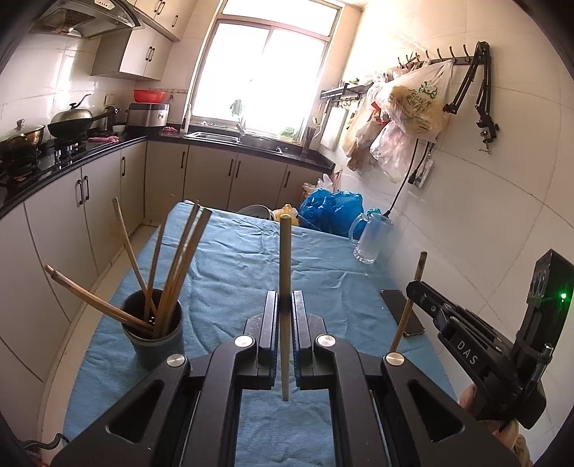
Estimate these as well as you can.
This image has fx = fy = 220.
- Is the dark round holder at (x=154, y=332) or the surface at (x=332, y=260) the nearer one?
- the dark round holder at (x=154, y=332)
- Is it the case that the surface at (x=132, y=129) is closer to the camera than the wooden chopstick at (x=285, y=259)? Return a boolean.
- false
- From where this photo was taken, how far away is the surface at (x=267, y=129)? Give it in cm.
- around 194.4 centimeters
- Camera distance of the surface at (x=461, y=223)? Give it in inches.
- around 19.8 inches
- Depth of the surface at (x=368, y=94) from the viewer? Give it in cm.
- around 83.3 centimeters
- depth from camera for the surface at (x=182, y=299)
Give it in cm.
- around 36.0 centimeters
